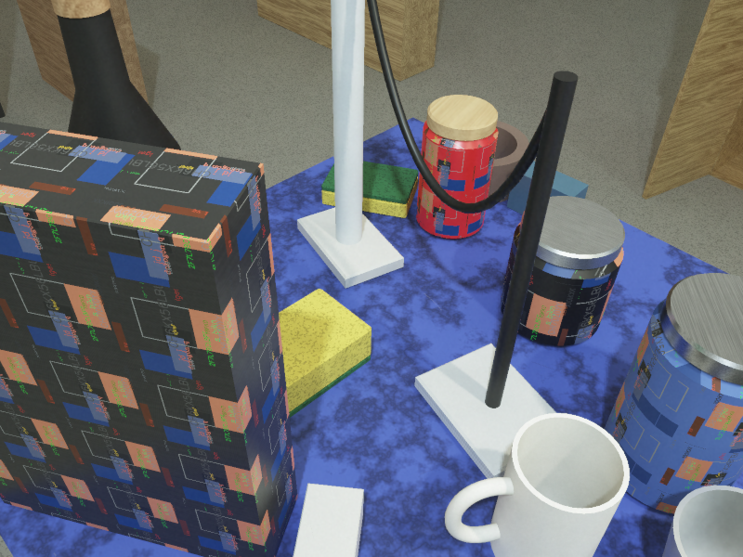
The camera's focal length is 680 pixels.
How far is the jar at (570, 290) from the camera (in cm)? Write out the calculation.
Real span ≈ 12.3 cm
Opposite edges: (558, 345), (592, 201)
Span in the image = √((592 − 558)² + (345 − 201)²) = 148 px
Depth = focal length × real span ÷ span in the image = 680 × 12.3 ÷ 148 = 56.5 cm
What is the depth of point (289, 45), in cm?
254.6
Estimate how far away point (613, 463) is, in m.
0.398
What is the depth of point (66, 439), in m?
0.377
